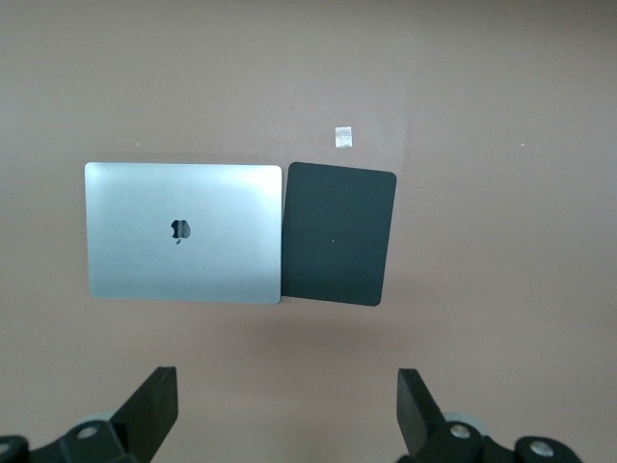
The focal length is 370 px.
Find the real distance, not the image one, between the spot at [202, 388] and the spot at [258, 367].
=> Just about 100 mm.
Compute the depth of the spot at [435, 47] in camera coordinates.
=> That's 532 mm.
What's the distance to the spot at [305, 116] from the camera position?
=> Roughly 551 mm from the viewpoint.
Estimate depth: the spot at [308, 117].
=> 551 mm, roughly.
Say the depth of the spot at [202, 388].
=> About 607 mm.
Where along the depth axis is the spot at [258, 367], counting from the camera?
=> Close to 599 mm.
